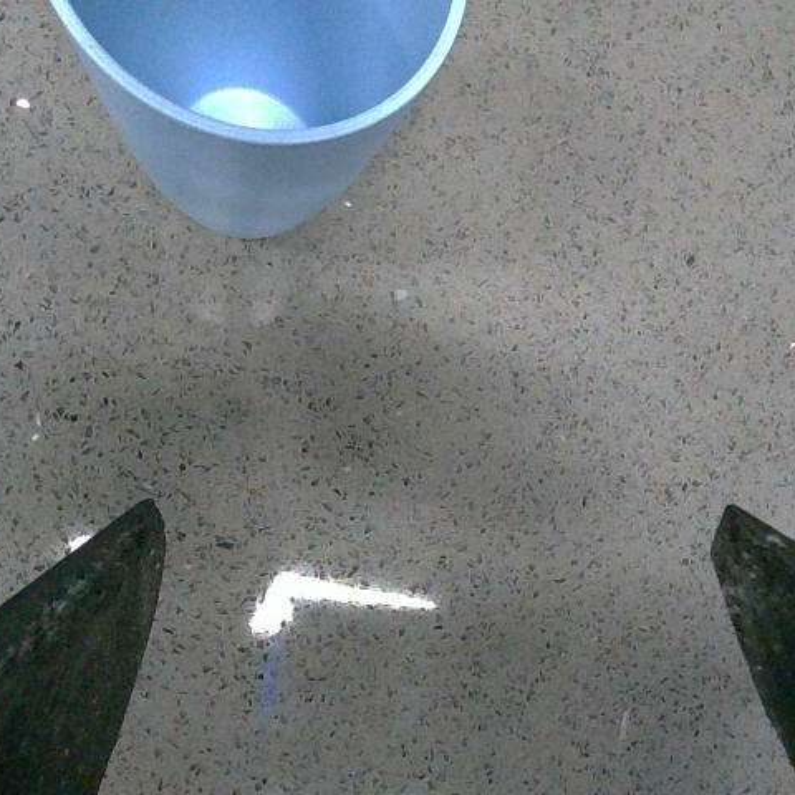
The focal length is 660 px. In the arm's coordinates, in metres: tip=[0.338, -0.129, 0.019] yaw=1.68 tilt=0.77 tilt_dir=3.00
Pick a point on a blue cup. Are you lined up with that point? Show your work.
Blue cup: at (250, 106)
Where the gripper would land if lowered vertically: (311, 539)
Offset right in the picture ≈ -0.029 m
Offset up in the picture ≈ 0.140 m
Picture right, in the arm's axes = (cos(yaw), sin(yaw)) = (cos(1.68), sin(1.68)) = (-0.109, 0.994)
Picture up, in the arm's axes = (-sin(yaw), cos(yaw)) = (-0.994, -0.109)
Move = offset right × picture right + offset up × picture up = -0.029 × (-0.109, 0.994) + 0.140 × (-0.994, -0.109) = (-0.136, -0.044) m
Goal = tip + move = (0.338, -0.129) + (-0.136, -0.044) = (0.202, -0.173) m
Distance to move = √((-0.136)² + (-0.044)²) = 0.143 m
Lined up (within 0.02 m)? 0.143 ≥ 0.02, so no
